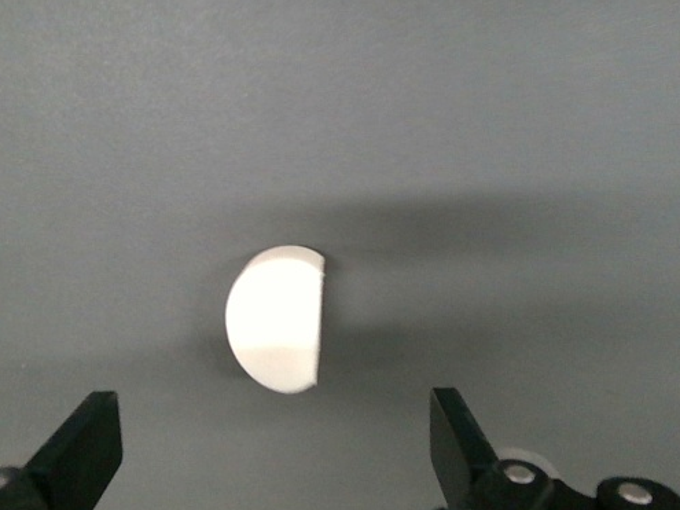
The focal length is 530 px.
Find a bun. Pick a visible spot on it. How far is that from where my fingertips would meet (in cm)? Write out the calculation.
Where the fingertips would meet: pixel (277, 424), depth ≈ 16.4 cm
Bun: pixel (275, 319), depth ≈ 23.4 cm
Forward = object depth - fingertip depth = 23.4 - 16.4 = 7.0 cm
Right of the fingertips ≈ -0.5 cm
Down from the fingertips ≈ -2.0 cm
Straight-line distance = √(forward² + right² + down²) = √(7.0² + (-0.5)² + (-2.0)²) = 7.3 cm
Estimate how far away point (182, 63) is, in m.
0.247
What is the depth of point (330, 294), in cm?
26.8
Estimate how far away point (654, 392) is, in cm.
27.8
